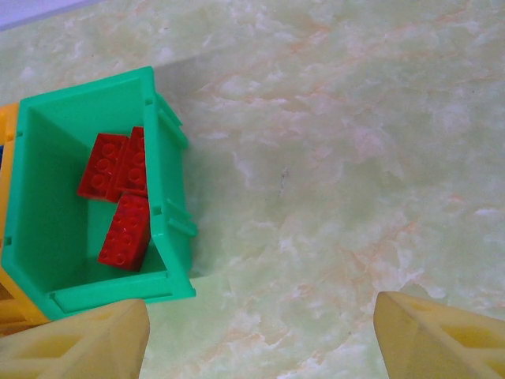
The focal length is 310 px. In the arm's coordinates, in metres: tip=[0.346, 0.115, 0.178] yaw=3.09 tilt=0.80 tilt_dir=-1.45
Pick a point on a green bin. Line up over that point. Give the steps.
Green bin: at (57, 228)
Spot straight below the gripper: (298, 305)
Offset right in the picture ~ -0.194 m
Offset up in the picture ~ 0.065 m
Picture right, in the arm's axes = (cos(yaw), sin(yaw)) = (cos(3.09), sin(3.09)) = (-0.999, 0.052)
Picture up, in the arm's axes = (-sin(yaw), cos(yaw)) = (-0.052, -0.999)
Move = offset right * picture right + offset up * picture up = -0.194 * (-0.999, 0.052) + 0.065 * (-0.052, -0.999) = (0.190, -0.075) m
New position = tip + move = (0.346, 0.115) + (0.190, -0.075) = (0.536, 0.040) m
Distance to move = sqrt(0.190**2 + (-0.075)**2) = 0.204 m
Lined up to begin with (within 0.02 m)? 0.204 >= 0.02, so no
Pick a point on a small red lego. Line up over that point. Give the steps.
Small red lego: at (132, 181)
Spot straight below the gripper: (298, 305)
Offset right in the picture ~ -0.140 m
Offset up in the picture ~ 0.109 m
Picture right, in the arm's axes = (cos(yaw), sin(yaw)) = (cos(3.09), sin(3.09)) = (-0.999, 0.052)
Picture up, in the arm's axes = (-sin(yaw), cos(yaw)) = (-0.052, -0.999)
Move = offset right * picture right + offset up * picture up = -0.140 * (-0.999, 0.052) + 0.109 * (-0.052, -0.999) = (0.134, -0.116) m
New position = tip + move = (0.346, 0.115) + (0.134, -0.116) = (0.480, -0.001) m
Distance to move = sqrt(0.134**2 + (-0.116)**2) = 0.177 m
Lined up to begin with (within 0.02 m)? 0.177 >= 0.02, so no
